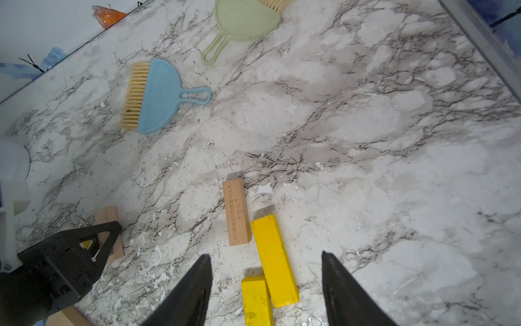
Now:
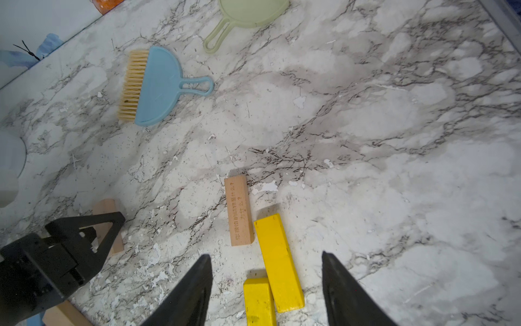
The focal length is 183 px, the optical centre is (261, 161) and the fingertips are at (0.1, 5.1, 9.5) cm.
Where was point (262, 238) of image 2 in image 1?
[259, 237]
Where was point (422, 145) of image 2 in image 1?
[405, 147]
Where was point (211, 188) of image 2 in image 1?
[209, 192]
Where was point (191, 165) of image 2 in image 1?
[191, 169]
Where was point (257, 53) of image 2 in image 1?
[251, 64]
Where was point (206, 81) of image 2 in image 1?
[204, 91]
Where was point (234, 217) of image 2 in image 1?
[232, 218]
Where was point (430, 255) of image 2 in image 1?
[414, 249]
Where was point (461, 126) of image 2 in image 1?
[439, 129]
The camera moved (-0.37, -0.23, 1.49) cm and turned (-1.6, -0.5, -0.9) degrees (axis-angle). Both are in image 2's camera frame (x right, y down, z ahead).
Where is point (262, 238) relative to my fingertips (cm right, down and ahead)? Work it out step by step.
In image 1: (259, 237)
Lens distortion: small
With the camera's turn undone = (259, 237) rotated by (1.6, 0.5, 0.9) degrees = (259, 231)
Parallax in y = 231 - 238 = -7 px, too small to triangulate
Depth: about 20.6 cm
Right of the camera: about 0.1 cm
Down from the camera: about 8.1 cm
From the fingertips = (right, down, depth) - fingertips = (0.1, 8.1, 20.6) - (0.1, 5.1, 9.5) = (0.0, 3.0, 11.1) cm
If I closed now, would that point be between the fingertips? no
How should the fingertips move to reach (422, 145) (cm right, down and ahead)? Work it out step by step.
In image 1: (405, 147)
Lens distortion: small
With the camera's turn undone = (405, 147) rotated by (1.6, 0.5, 0.9) degrees = (408, 144)
Parallax in x = 408 - 422 = -14 px
Pixels from centre = 408 - 261 = 147 px
Depth = (focal length * move right - pixels from centre * move ahead) / parallax = (183 * (-0.37) - 147 * 1.49) / (-14) = (-67.71 - 219.03) / (-14) = -286.74 / (-14) = 20.5 cm
Right of the camera = (x - centre x) * depth / focal length = (422 - 261) * 20.5 / 183 = 18.0 cm
Down from the camera = (y - centre y) * depth / focal length = (145 - 161) * 20.5 / 183 = -1.8 cm
From the fingertips = (right, down, depth) - fingertips = (18.0, -1.8, 20.5) - (0.1, 5.1, 9.5) = (17.9, -6.9, 11.0) cm
If I closed now, would that point be between the fingertips? no
